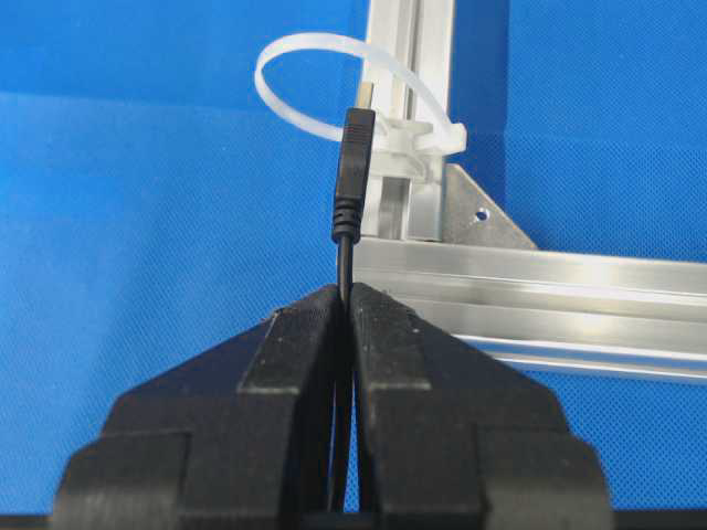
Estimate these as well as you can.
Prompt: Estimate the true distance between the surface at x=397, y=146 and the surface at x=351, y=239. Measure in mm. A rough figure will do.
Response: ~66 mm

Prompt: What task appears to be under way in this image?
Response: A gripper appears to be guiding a black cable connector towards a white plastic loop.

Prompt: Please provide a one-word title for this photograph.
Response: Threading

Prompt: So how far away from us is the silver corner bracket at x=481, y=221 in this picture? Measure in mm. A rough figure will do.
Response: ~222 mm

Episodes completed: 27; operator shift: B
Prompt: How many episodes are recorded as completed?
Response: 27 episodes

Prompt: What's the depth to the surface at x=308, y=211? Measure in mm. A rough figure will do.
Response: ~252 mm

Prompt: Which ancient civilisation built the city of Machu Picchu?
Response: The Inca civilisation

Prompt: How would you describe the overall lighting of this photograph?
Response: Bright and fairly even

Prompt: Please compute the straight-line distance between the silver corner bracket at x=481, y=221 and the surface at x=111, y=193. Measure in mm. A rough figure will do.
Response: ~132 mm

